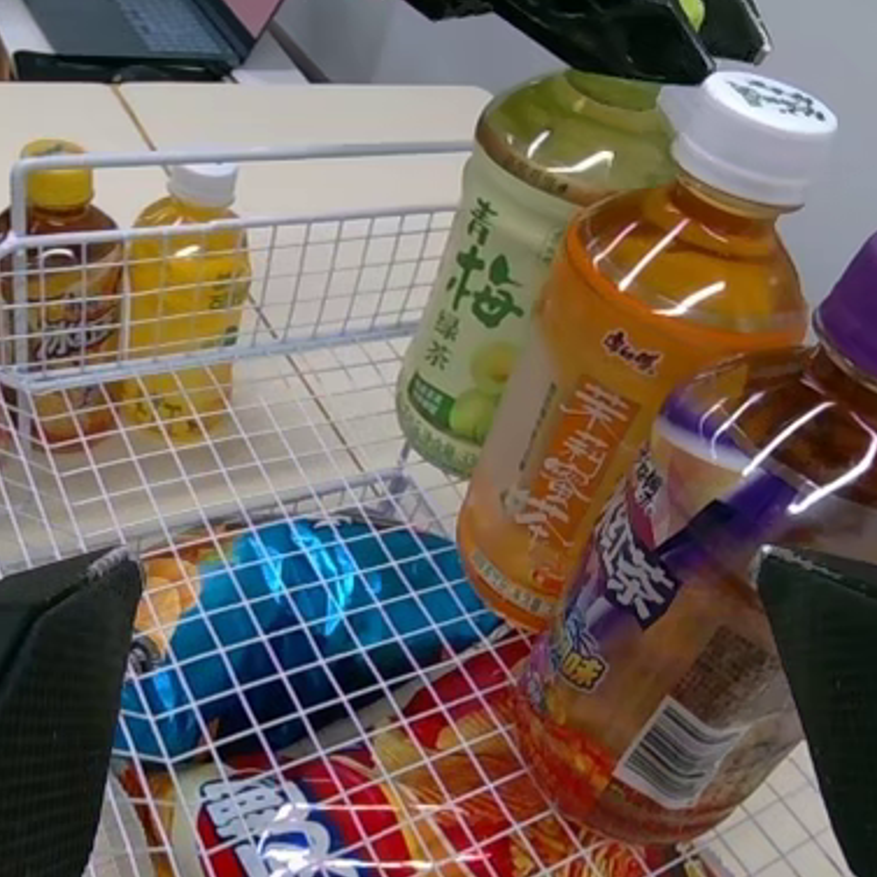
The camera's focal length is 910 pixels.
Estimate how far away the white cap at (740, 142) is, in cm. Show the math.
True span ~ 2.8 cm
Edge pixels: (724, 192), (762, 77)
Span in the image = sqrt((762 - 724)**2 + (192 - 77)**2) = 121 px
Depth = focal length * true span / span in the image = 910 * 2.8 / 121 = 21.1 cm
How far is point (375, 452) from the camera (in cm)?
53.7
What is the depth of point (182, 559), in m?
0.347
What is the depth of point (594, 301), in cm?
22.4
